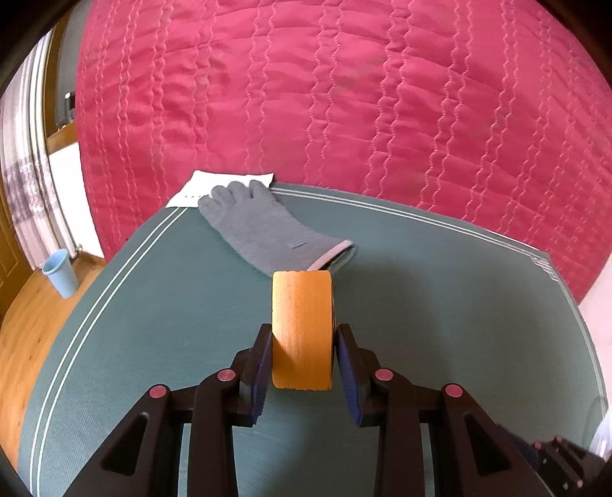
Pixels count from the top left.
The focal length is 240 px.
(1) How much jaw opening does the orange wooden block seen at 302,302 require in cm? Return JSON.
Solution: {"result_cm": 2.8}
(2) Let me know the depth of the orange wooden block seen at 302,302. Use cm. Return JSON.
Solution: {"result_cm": 10.9}
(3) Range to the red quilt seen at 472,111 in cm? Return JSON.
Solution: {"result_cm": 23.9}
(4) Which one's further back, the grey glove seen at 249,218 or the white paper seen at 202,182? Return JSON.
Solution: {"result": "white paper"}
